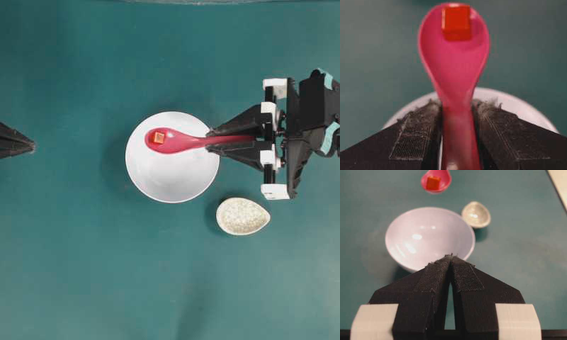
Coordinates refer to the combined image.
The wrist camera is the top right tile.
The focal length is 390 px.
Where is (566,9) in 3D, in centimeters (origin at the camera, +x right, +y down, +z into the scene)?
(15.1, -10.1, 53.1)

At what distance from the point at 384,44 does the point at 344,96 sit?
0.306ft

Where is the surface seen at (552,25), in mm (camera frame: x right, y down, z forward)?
(126, -75, 508)

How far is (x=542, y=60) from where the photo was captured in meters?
0.467

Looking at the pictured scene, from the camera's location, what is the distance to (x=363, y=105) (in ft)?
1.393

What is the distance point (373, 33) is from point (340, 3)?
0.087m

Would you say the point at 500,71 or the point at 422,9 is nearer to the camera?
the point at 500,71

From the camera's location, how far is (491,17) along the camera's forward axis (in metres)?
0.524

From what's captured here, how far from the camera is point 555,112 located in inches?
16.30

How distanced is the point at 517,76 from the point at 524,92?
0.026 metres

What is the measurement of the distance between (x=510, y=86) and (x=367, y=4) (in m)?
0.244

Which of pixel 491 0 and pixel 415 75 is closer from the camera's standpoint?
pixel 415 75

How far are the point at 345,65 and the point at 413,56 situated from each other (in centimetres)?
8.2

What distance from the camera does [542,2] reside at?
542 mm

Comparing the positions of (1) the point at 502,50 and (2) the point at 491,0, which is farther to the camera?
(2) the point at 491,0

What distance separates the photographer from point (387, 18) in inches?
20.74

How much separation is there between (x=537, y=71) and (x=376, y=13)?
0.762ft

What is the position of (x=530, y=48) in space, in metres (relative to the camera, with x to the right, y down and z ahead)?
(0.093, -0.045, 0.481)

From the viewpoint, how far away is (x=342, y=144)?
1.282 ft

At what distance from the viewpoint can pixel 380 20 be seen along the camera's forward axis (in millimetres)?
524

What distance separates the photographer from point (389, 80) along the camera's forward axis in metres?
0.449
